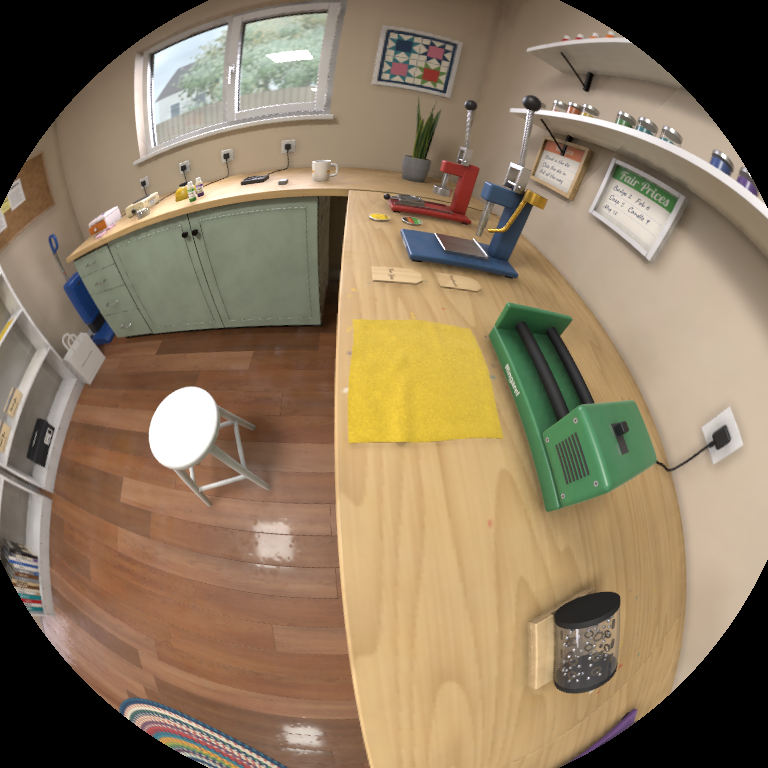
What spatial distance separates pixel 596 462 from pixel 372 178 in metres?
1.339

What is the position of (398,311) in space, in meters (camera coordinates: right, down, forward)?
(0.022, -0.108, 0.367)

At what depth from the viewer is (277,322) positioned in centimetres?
135.9

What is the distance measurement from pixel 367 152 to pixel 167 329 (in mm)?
1678

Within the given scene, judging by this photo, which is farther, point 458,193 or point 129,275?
point 129,275

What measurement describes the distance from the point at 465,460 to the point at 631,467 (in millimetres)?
184

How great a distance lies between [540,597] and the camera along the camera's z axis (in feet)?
0.545

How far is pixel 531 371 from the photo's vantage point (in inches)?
11.74

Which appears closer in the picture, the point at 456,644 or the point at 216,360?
the point at 456,644

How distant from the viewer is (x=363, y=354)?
310mm

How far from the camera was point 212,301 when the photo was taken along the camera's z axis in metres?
1.145

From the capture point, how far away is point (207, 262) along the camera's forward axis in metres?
0.945

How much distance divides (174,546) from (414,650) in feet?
4.081

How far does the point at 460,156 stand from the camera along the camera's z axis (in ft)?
1.753

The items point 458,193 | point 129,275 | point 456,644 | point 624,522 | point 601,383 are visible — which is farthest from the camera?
point 129,275

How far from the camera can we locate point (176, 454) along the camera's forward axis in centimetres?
57.0

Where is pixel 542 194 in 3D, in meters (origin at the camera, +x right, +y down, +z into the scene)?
(0.570, -0.682, 0.608)

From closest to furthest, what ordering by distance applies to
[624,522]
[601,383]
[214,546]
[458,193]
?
[624,522] → [601,383] → [458,193] → [214,546]

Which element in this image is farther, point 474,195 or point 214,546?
point 474,195

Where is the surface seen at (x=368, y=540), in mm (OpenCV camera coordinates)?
(-14, 139, 196)

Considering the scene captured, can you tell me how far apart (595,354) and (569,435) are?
0.358 m

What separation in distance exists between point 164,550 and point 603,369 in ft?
5.568

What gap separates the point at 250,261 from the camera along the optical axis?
1.004 metres
